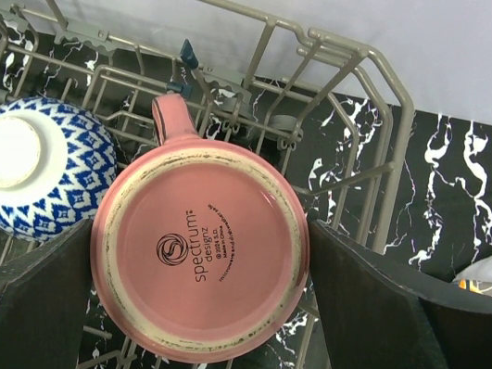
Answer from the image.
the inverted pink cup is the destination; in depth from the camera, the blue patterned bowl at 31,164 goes closer
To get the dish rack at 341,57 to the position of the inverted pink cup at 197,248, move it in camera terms 3in to the left, 4in down and 3in back.
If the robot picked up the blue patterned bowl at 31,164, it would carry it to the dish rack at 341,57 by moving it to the right in the frame.
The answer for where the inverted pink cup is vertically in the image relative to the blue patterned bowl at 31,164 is down.
